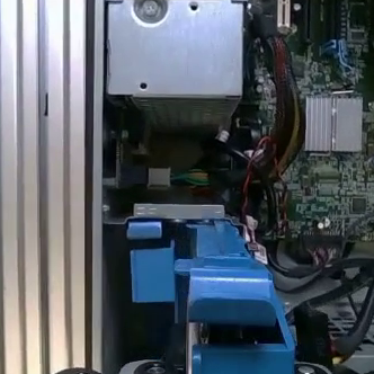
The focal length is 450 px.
Q: The spot at <117, 218> vs the carrier at <239, 354>: is the first one nearer the camera? Yes or no?
A: no
Q: Out of the spot at <144, 40> and the spot at <298, 48>, which is closer in?
A: the spot at <144, 40>
Q: Based on this photo, what's the distance between the carrier at <239, 354> and the spot at <10, 31> in inches? Round it.
A: 14 in
Q: Distance of the spot at <338, 220> relative to the spot at <298, 48> in inches? Round it.
A: 5 in
Q: Check whether the distance from the camera to the spot at <280, 127> exceeds 4.8 in. Yes or no?
A: yes
Q: Is the spot at <238, 351> more in the foreground than the spot at <338, 220>? Yes or no?
A: yes
Q: The spot at <238, 351> is how far from the spot at <144, 40> in inches? Round it.
A: 6 in
Q: Depth reading at the spot at <10, 31> in inches? Round it.
A: 15 in
